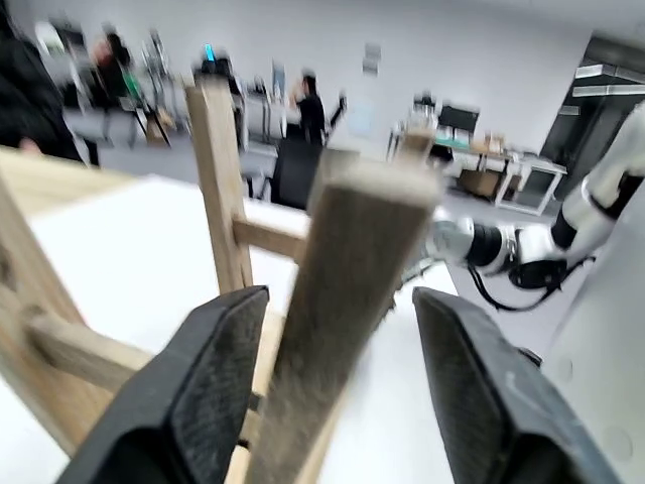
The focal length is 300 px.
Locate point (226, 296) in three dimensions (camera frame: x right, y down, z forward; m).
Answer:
(-0.031, 0.009, 0.088)

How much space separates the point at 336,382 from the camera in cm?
8.9

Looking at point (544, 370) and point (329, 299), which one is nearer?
point (329, 299)

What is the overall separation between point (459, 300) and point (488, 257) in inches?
13.60

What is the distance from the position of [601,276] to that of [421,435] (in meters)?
0.201

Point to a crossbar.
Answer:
(267, 237)

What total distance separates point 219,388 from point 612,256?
11.34 inches

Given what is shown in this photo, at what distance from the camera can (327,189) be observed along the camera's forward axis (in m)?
0.063

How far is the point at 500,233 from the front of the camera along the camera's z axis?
1.276 feet

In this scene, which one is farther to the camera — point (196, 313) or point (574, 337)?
point (574, 337)

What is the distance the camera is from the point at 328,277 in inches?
2.90

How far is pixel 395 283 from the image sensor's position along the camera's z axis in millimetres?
72

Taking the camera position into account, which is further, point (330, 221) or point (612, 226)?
point (612, 226)

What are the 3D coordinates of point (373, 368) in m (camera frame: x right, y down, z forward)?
(0.045, 0.116, 0.347)

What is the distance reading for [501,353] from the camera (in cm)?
6.1

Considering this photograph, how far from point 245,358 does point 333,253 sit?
3.7 cm

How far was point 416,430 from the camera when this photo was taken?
289 millimetres

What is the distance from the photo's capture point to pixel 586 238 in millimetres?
335
